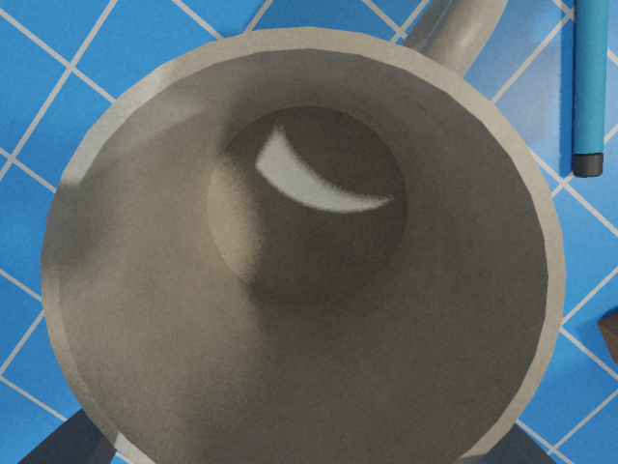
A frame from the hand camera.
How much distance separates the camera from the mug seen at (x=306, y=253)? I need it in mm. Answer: 174 mm
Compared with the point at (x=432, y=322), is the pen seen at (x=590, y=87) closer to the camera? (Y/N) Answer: N
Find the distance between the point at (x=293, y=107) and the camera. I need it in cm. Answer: 16.1 cm
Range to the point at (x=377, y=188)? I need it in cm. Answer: 16.8 cm
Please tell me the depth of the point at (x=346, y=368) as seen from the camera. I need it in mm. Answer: 125 mm
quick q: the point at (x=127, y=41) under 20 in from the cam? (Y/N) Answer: Y
